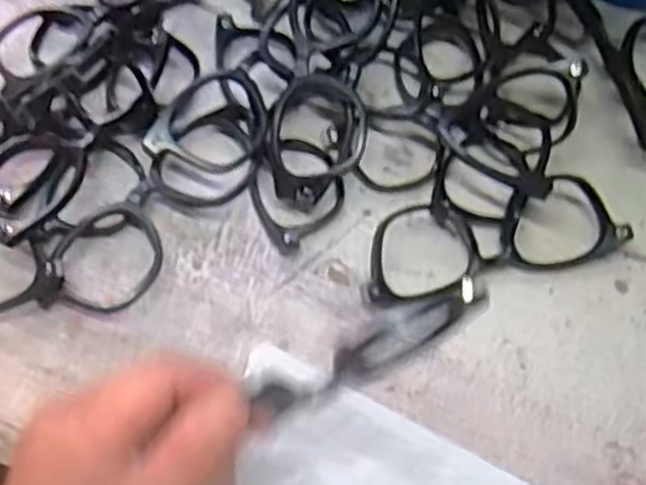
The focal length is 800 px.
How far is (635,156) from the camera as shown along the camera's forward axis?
448mm

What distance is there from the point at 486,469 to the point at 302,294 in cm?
11.8

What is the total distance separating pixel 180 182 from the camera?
1.364 ft

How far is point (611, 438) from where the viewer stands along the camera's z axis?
38.6 centimetres

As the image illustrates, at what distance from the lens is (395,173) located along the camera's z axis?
0.429m

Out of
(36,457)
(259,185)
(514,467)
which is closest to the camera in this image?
(36,457)

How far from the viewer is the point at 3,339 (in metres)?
0.371

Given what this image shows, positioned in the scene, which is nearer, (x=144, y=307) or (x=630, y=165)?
(x=144, y=307)

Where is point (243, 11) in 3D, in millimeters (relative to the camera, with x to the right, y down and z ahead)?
(-46, -133, 458)

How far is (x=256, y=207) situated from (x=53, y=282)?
108 mm

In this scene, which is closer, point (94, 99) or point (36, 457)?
point (36, 457)

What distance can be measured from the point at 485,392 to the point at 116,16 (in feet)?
0.905

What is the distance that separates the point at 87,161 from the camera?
0.407 meters

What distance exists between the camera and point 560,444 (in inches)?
14.97

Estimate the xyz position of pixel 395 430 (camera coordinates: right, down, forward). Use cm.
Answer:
(3.2, 8.4, 36.1)

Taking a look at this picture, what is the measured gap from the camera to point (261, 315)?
390mm

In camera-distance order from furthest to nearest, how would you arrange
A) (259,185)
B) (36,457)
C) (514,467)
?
1. (259,185)
2. (514,467)
3. (36,457)

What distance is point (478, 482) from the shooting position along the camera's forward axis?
1.176ft

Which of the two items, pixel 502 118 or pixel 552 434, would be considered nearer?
pixel 552 434

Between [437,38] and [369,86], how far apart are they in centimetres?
5.6

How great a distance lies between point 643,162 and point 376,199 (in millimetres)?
151

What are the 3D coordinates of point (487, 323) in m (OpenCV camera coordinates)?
(0.080, 0.040, 0.397)

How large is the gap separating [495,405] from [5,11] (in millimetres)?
341
